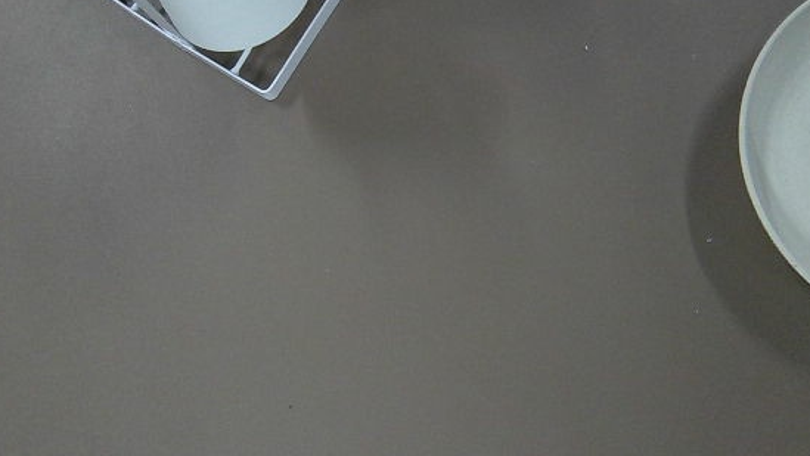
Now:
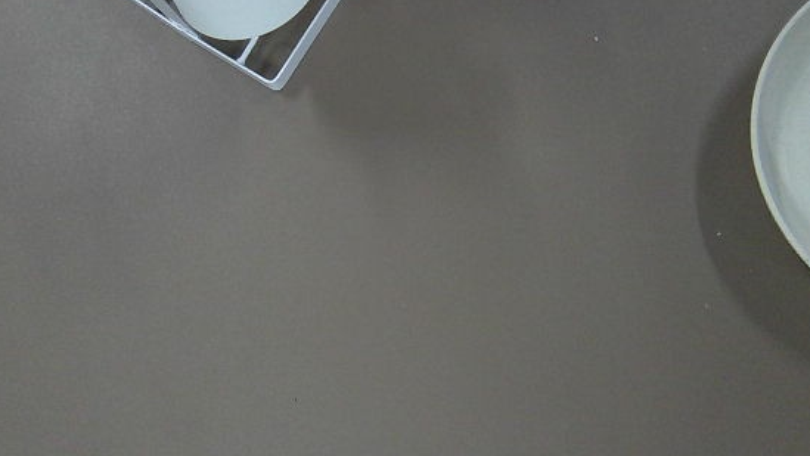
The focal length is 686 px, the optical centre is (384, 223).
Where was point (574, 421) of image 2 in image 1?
[566, 426]
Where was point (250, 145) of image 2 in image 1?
[244, 154]
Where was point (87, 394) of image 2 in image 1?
[84, 402]
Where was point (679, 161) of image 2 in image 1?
[668, 168]
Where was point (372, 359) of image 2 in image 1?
[366, 365]
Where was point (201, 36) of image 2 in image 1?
[195, 47]
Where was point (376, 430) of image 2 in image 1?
[370, 436]
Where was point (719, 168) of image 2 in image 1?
[708, 175]
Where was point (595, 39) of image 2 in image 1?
[585, 47]
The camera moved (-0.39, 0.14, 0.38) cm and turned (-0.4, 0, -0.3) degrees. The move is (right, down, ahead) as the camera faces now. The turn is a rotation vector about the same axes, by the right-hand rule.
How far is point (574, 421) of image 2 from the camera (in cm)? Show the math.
Same point in image 1: (566, 426)
Lens distortion: small
Corrected for the turn = (566, 426) rotated by (0.4, 0, 0.3) degrees = (565, 422)
Disparity in x = 565 - 574 = -9 px, too small to triangulate
Depth ~ 36.9 cm
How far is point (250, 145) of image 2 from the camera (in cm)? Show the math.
Same point in image 1: (244, 154)
Lens distortion: small
Corrected for the turn = (244, 154) rotated by (0.4, 0, 0.3) degrees = (244, 148)
Disparity in x = 244 - 250 = -6 px, too small to triangulate
Depth ~ 41.0 cm
